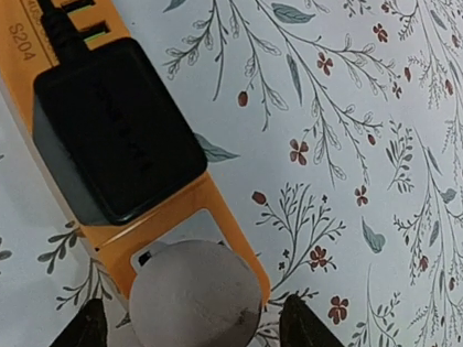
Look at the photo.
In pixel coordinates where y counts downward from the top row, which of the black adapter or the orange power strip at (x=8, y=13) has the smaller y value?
the orange power strip

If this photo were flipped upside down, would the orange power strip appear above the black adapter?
no

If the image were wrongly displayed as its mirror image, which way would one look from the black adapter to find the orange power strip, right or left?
right

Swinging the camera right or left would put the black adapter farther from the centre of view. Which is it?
right

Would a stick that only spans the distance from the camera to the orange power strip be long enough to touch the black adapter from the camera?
yes

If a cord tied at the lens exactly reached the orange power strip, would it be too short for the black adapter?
no

